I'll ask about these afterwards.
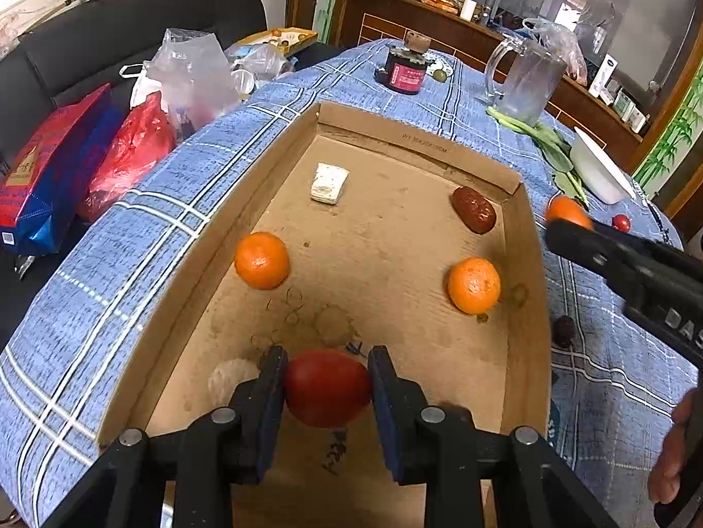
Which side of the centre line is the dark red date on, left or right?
right

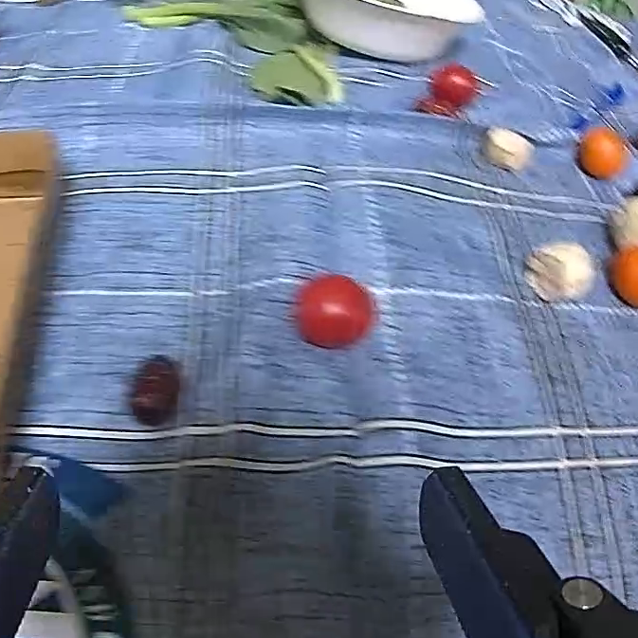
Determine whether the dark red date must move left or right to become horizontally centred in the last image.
right

